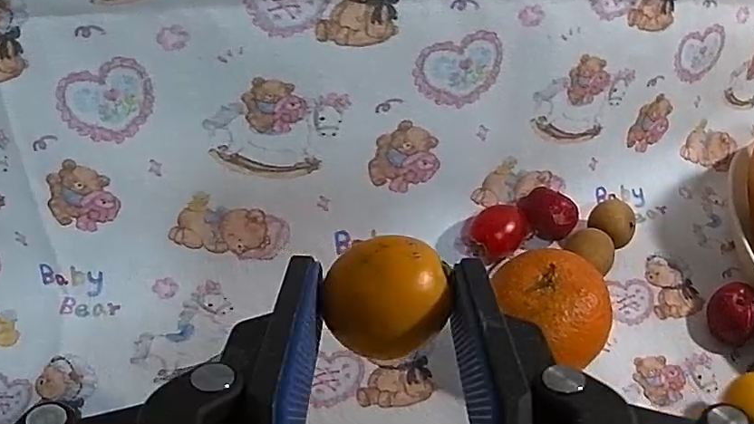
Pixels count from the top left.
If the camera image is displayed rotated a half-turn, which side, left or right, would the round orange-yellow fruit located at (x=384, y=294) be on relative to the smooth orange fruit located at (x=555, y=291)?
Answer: right
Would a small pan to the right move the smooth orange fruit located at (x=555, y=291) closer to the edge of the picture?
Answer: no
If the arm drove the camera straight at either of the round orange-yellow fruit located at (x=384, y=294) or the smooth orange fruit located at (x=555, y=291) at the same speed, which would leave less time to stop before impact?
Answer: the round orange-yellow fruit
